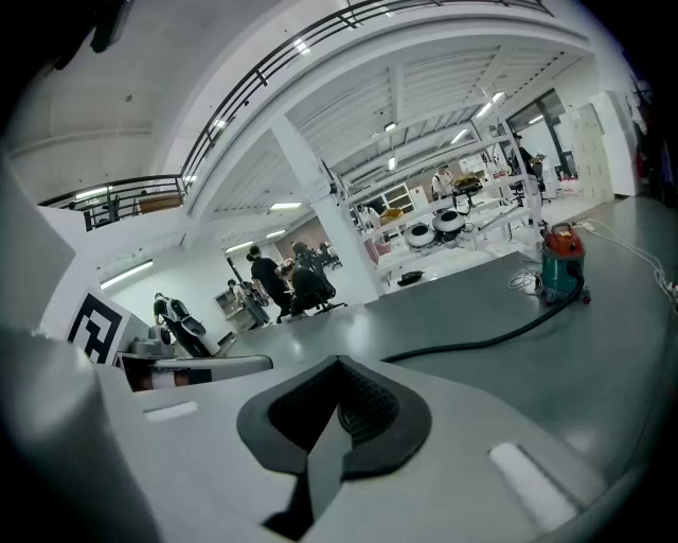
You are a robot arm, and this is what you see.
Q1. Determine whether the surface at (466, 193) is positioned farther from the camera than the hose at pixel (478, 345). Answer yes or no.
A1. yes

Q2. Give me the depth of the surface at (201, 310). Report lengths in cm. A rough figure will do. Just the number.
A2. 290

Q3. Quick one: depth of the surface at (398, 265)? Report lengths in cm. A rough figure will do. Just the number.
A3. 168

